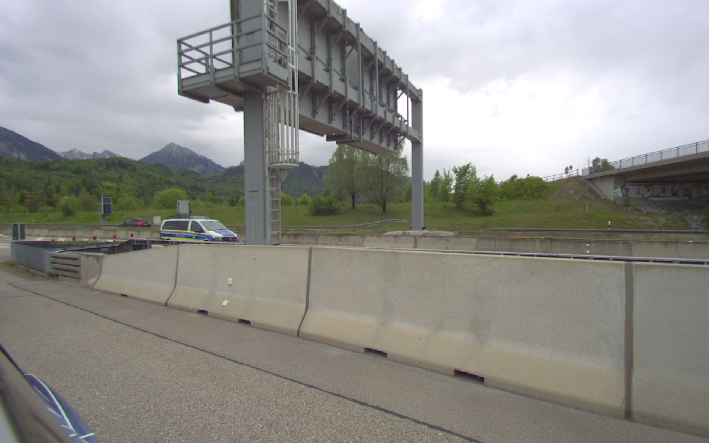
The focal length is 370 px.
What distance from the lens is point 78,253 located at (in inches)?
434

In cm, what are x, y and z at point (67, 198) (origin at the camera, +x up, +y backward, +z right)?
(451, -7978, -6099)

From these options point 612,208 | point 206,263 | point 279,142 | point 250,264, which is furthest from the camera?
point 612,208

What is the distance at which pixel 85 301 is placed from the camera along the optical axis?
7494 millimetres

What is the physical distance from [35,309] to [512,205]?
55121 mm

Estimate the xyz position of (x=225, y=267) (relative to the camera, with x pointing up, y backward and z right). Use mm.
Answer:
(-768, -6136, -2059)

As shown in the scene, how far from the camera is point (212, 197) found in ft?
218

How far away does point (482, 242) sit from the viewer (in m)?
20.6

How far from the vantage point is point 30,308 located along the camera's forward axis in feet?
23.0

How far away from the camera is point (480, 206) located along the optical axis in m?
49.7

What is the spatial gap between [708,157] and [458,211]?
2588 cm

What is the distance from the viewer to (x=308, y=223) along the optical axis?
50.6 metres

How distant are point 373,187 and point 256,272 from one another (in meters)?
44.8

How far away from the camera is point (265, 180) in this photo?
9492mm

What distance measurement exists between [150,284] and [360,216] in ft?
148

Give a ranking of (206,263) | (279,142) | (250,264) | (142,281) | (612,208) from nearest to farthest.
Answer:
(250,264)
(206,263)
(142,281)
(279,142)
(612,208)

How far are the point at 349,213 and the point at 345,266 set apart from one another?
52.5 meters

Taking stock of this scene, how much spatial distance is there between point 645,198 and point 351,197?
41.0 m

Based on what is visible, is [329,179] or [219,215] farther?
[219,215]

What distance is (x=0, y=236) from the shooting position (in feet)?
126

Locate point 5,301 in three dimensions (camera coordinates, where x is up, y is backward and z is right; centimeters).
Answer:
(-167, -776, -723)

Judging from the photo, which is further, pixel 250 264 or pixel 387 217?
pixel 387 217
